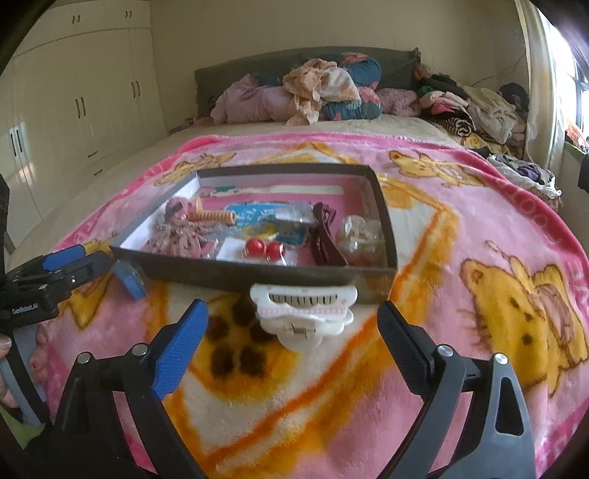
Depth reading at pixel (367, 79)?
I'd say 100.4 centimeters.
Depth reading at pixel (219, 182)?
I'd say 37.7 centimeters.
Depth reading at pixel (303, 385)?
I'd say 12.5 centimeters.
